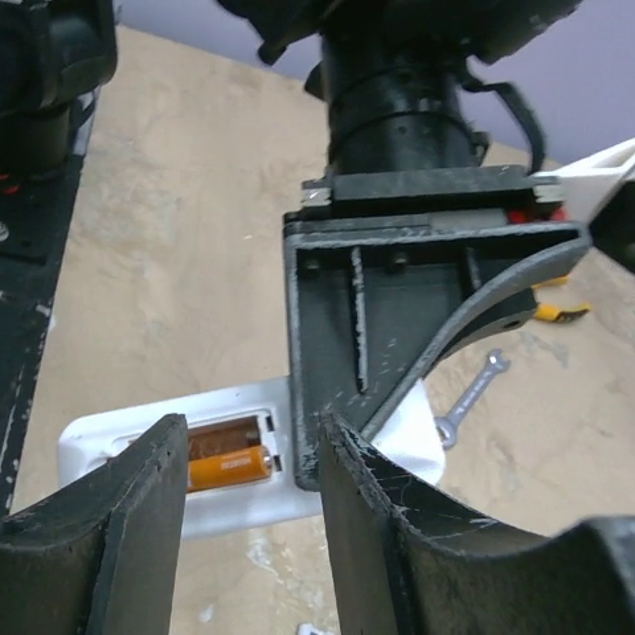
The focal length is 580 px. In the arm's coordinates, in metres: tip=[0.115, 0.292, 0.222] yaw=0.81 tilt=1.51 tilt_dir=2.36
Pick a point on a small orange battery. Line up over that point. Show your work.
Small orange battery: at (244, 466)
Spot straight below the gripper: (202, 504)
Gap right in the picture ~ 0.009 m
Gap up in the picture ~ 0.009 m
Picture right, in the arm's axes = (cos(yaw), sin(yaw)) = (cos(0.81), sin(0.81)) = (0.689, 0.724)
Picture up, in the arm's axes = (-sin(yaw), cos(yaw)) = (-0.724, 0.689)
Move = gap right * picture right + gap up * picture up = 0.009 * (0.689, 0.724) + 0.009 * (-0.724, 0.689) = (0.000, 0.013) m
Target = tip + move = (0.115, 0.292) + (0.000, 0.013) = (0.115, 0.305) m
Distance to move = sqrt(0.000**2 + 0.013**2) = 0.013 m
Lined up before moving (within 0.02 m)? 0.013 < 0.02, so yes
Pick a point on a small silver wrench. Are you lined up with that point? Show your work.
Small silver wrench: at (496, 364)
Spot straight below the gripper: (202, 504)
Gap right in the picture ~ 0.285 m
Gap up in the picture ~ 0.220 m
Picture right, in the arm's axes = (cos(yaw), sin(yaw)) = (cos(0.81), sin(0.81)) = (0.689, 0.724)
Picture up, in the arm's axes = (-sin(yaw), cos(yaw)) = (-0.724, 0.689)
Move = gap right * picture right + gap up * picture up = 0.285 * (0.689, 0.724) + 0.220 * (-0.724, 0.689) = (0.037, 0.358) m
Target = tip + move = (0.115, 0.292) + (0.037, 0.358) = (0.152, 0.650) m
Distance to move = sqrt(0.037**2 + 0.358**2) = 0.360 m
Lined up (within 0.02 m)? 0.360 >= 0.02, so no
